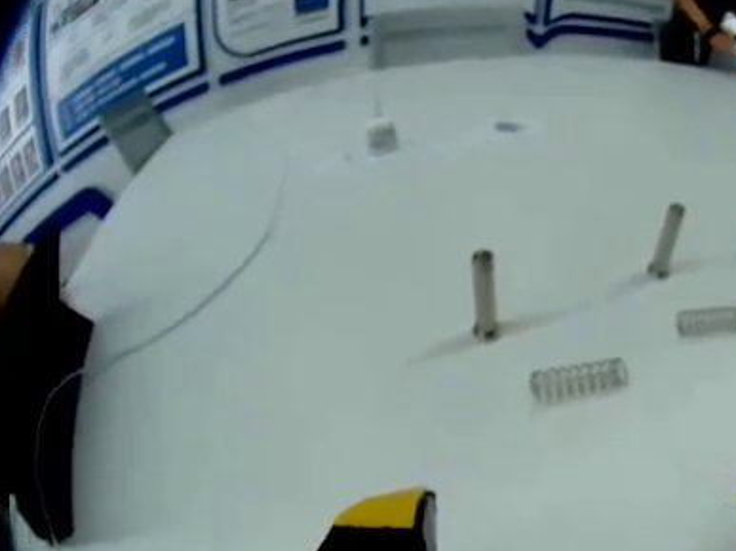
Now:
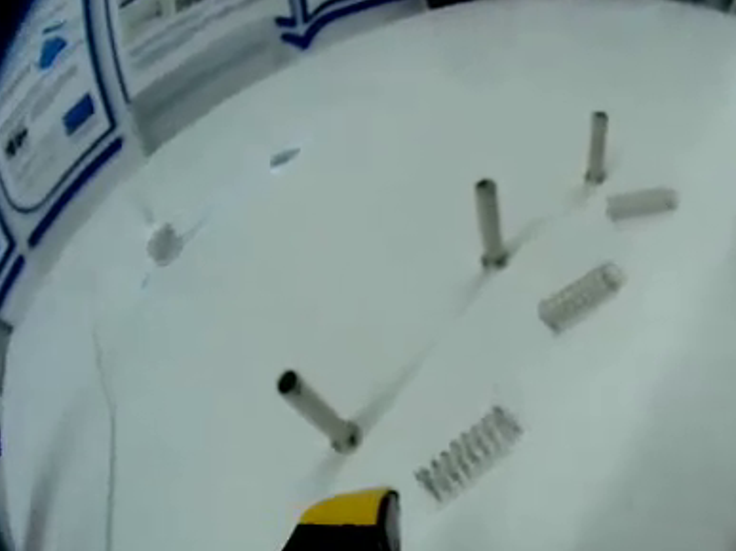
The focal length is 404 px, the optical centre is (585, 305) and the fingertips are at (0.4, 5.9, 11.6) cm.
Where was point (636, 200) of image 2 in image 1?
out of view
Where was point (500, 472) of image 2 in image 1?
[597, 406]
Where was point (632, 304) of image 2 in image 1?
out of view
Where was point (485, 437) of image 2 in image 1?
[597, 376]
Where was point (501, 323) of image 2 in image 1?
[643, 314]
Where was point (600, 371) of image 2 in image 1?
[702, 377]
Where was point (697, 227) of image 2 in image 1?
out of view
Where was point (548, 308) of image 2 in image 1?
[684, 318]
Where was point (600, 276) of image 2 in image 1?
[732, 315]
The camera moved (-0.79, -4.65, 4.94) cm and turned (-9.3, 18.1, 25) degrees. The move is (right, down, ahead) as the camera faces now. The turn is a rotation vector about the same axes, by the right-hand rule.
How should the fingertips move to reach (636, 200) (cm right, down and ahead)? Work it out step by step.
Same point in image 1: out of view, so can't triangulate
Estimated depth ≈ 28.3 cm
Right of the camera ≈ 3.7 cm
Down from the camera ≈ -7.6 cm
From the fingertips = (right, down, depth) - fingertips = (3.7, -7.6, 28.3) - (0.4, 5.9, 11.6) = (3.3, -13.5, 16.7) cm
Between the fingers? no
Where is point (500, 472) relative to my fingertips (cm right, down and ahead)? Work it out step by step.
Same point in image 1: (597, 406)
Lens distortion: too large to triangulate
Estimated depth ≈ 16.7 cm
Right of the camera ≈ -3.8 cm
Down from the camera ≈ 7.5 cm
From the fingertips = (right, down, depth) - fingertips = (-3.8, 7.5, 16.7) - (0.4, 5.9, 11.6) = (-4.2, 1.6, 5.1) cm
Between the fingers? no
